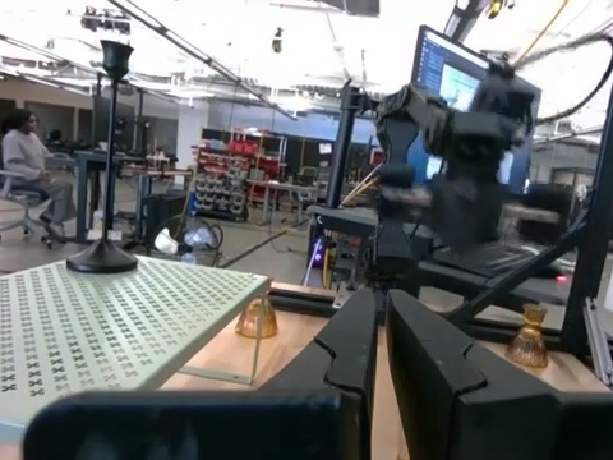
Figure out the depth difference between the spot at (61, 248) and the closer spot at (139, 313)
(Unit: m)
About 2.74m.
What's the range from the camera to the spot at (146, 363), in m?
About 0.28m.
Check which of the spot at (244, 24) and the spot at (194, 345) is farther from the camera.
The spot at (244, 24).
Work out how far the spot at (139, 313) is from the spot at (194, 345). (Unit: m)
About 0.07m.
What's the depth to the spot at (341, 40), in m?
About 4.34m.
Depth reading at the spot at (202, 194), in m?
About 4.46m.
